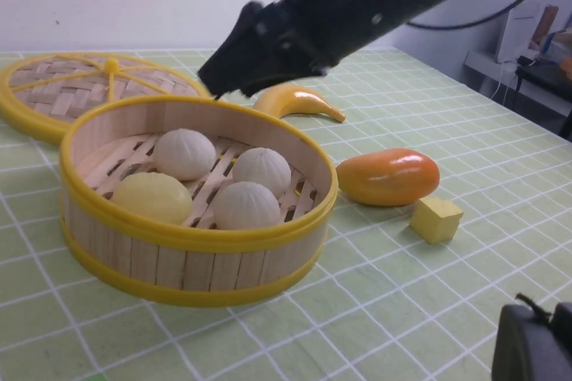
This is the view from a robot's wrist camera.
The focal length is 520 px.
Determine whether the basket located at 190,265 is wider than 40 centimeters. No.
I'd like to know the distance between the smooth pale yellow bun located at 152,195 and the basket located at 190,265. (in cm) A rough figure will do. Best guess: 6 centimeters.
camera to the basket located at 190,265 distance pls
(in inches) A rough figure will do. Maybe 14 inches.
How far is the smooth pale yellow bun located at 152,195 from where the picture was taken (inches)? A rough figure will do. I'd say 15 inches.
